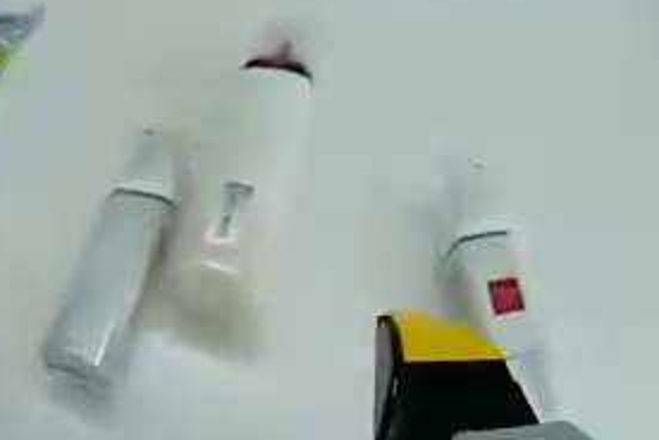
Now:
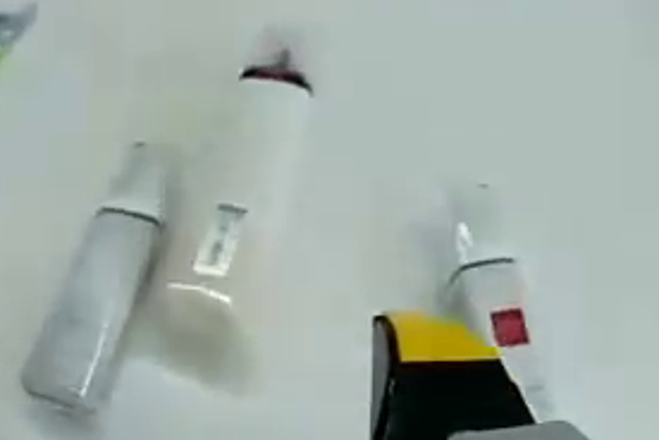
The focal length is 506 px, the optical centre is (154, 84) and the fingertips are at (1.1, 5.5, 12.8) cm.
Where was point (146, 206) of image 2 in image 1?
[159, 188]
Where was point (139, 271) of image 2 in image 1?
[151, 249]
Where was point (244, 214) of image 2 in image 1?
[251, 191]
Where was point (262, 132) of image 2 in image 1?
[265, 120]
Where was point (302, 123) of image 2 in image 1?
[304, 110]
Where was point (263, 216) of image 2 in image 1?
[269, 199]
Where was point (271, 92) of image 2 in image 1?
[273, 80]
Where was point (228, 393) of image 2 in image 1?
[237, 364]
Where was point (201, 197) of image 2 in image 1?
[209, 183]
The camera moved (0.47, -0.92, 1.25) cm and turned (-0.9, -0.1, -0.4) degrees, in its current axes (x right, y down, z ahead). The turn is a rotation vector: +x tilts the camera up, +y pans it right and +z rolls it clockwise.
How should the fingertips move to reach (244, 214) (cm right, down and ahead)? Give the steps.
In image 1: (251, 191)
Lens distortion: small
Corrected for the turn = (251, 191) rotated by (0.9, 0.1, 0.4) degrees = (251, 183)
Parallax in y = 183 - 214 = -31 px
Pixels from centre = 183 - 84 = 99 px
Depth = (focal length × move down - pixels from centre × move ahead) / parallax = (506 × (-0.92) - 99 × 1.25) / (-31) = (-465.52 - 123.75) / (-31) = -589.27 / (-31) = 19.0 cm
Right of the camera ≈ 3.5 cm
Down from the camera ≈ 5.0 cm
From the fingertips = (right, down, depth) - fingertips = (3.5, 5.0, 19.0) - (1.1, 5.5, 12.8) = (2.4, -0.5, 6.2) cm
Would the fingertips close on that exact spot? no
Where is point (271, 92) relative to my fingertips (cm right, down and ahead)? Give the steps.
In image 1: (273, 80)
Lens distortion: small
Corrected for the turn = (273, 80) rotated by (0.9, 0.1, 0.4) degrees = (274, 73)
Parallax in y = 73 - 92 = -19 px
Pixels from centre = 73 - 84 = -11 px
Depth = (focal length × move down - pixels from centre × move ahead) / parallax = (506 × (-0.92) - (-11) × 1.25) / (-19) = (-465.52 - (-13.75)) / (-19) = -451.77 / (-19) = 23.8 cm
Right of the camera = (x - centre x) × depth / focal length = (271 - 154) × 23.8 / 506 = 5.5 cm
Down from the camera = (y - centre y) × depth / focal length = (92 - 84) × 23.8 / 506 = 0.4 cm
From the fingertips = (right, down, depth) - fingertips = (5.5, 0.4, 23.8) - (1.1, 5.5, 12.8) = (4.4, -5.1, 11.0) cm
Would the fingertips close on that exact spot? no
